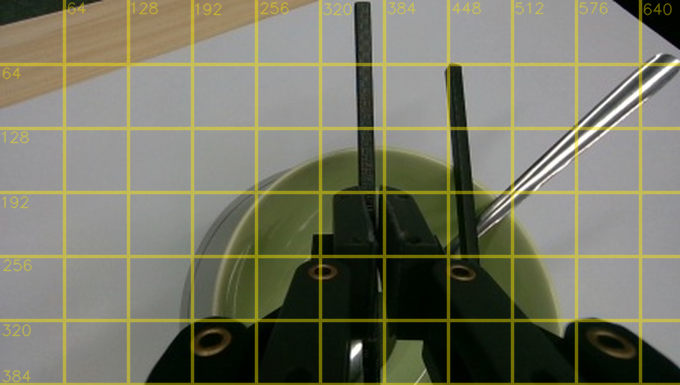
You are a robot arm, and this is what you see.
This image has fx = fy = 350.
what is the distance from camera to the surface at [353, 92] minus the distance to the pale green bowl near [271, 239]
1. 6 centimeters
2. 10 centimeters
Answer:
2
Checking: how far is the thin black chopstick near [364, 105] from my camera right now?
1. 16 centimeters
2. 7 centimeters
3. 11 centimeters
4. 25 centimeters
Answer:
3
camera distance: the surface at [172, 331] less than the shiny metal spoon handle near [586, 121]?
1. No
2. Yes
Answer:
1
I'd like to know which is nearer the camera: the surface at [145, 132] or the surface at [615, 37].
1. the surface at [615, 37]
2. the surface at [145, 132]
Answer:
2
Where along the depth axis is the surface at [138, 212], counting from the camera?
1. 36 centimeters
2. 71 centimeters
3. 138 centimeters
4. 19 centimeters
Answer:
4
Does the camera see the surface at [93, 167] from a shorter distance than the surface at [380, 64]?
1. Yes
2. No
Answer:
1
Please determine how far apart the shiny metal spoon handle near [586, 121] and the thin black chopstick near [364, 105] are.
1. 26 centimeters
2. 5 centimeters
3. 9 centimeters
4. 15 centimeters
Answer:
3
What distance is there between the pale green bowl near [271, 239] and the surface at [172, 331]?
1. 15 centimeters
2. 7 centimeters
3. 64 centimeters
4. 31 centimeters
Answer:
2
